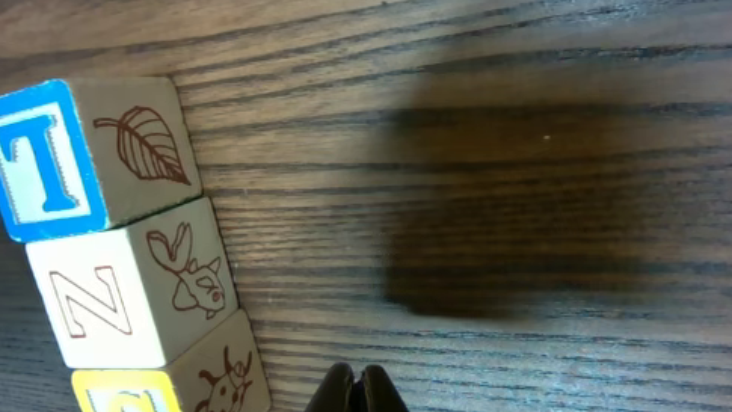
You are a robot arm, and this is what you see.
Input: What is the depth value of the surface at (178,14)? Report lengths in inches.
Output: Approx. 4.4 inches.
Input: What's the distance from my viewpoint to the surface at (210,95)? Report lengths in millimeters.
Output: Approx. 115 millimeters.
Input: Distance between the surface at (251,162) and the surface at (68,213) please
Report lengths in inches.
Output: Approx. 1.6 inches.
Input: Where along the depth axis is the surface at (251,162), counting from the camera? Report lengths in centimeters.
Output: Approx. 11.5 centimeters.
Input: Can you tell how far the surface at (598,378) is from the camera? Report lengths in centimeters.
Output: Approx. 10.2 centimeters.
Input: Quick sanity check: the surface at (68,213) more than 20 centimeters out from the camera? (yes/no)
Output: No.
